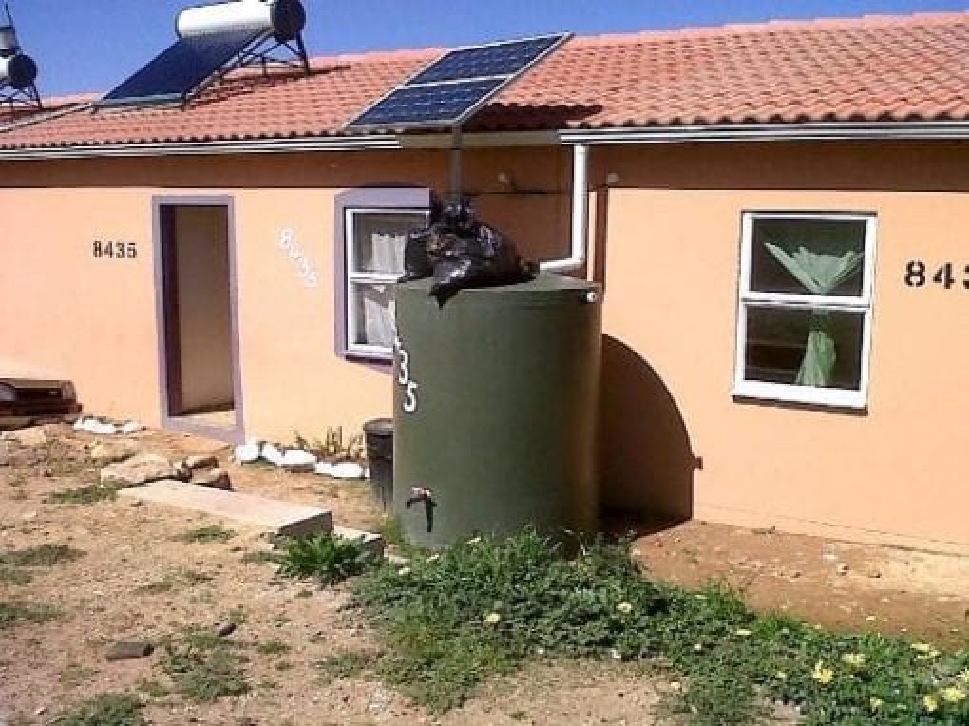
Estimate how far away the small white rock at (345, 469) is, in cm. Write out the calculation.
Opposite edges: (330, 471), (364, 471)
True size ≈ 30.2 cm
Size in the image = 364 - 330 = 34 px
Focal length ≈ 1100 px
Depth = focal length × true size / size in the image = 1100 × 30.2 / 34 = 977.1 cm
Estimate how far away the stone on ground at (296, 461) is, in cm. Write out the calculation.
Opposite edges: (280, 459), (316, 462)
True size ≈ 32.6 cm
Size in the image = √((316 - 280)² + (462 - 459)²) = 36 px
Depth = focal length × true size / size in the image = 1100 × 32.6 / 36 = 996.1 cm
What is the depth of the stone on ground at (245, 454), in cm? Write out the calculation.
Opposite edges: (233, 452), (261, 452)
True size ≈ 26.3 cm
Size in the image = 261 - 233 = 28 px
Depth = focal length × true size / size in the image = 1100 × 26.3 / 28 = 1033.2 cm
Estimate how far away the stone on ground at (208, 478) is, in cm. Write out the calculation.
Opposite edges: (191, 476), (231, 483)
True size ≈ 32.0 cm
Size in the image = √((231 - 191)² + (483 - 476)²) = 41 px
Depth = focal length × true size / size in the image = 1100 × 32.0 / 41 = 858.5 cm
